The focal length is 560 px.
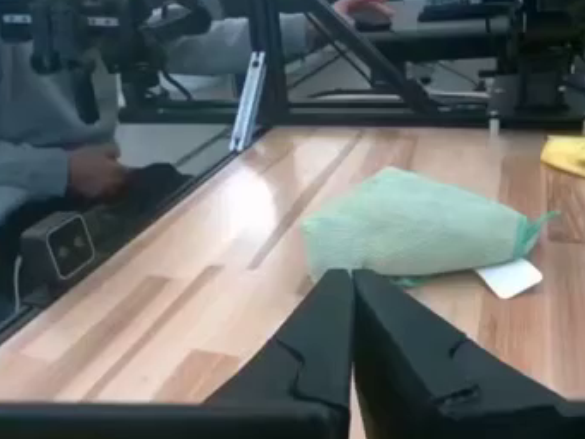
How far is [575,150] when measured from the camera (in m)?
0.584

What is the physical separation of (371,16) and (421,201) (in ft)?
1.982

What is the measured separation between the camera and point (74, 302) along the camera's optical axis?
1.464ft

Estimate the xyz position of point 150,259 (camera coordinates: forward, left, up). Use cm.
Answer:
(49.5, 12.5, -3.5)

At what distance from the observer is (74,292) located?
45.9 cm

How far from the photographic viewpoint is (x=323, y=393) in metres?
0.061

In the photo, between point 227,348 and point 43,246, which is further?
point 43,246

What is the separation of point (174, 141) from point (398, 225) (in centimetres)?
47.8

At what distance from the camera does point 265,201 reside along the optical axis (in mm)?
576

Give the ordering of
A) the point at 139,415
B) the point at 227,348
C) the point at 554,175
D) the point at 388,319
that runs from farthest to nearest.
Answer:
the point at 554,175
the point at 227,348
the point at 388,319
the point at 139,415

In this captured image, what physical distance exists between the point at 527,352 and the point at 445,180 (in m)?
0.265

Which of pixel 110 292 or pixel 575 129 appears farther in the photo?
pixel 575 129

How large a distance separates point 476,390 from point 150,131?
2.819 feet

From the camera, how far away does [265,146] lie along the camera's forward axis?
0.735m

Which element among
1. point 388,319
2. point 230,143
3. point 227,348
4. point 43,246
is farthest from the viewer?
point 230,143

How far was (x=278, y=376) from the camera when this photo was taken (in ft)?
0.212

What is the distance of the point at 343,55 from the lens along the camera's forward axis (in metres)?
0.730

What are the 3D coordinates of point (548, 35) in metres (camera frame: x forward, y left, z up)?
(0.614, -0.288, 0.208)

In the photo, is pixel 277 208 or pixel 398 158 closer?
pixel 277 208

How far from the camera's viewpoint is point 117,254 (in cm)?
50.8

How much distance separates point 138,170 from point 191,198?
0.383 feet

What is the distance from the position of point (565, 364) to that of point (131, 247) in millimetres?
368

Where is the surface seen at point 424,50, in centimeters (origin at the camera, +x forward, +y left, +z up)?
(87.6, -21.1, 27.0)
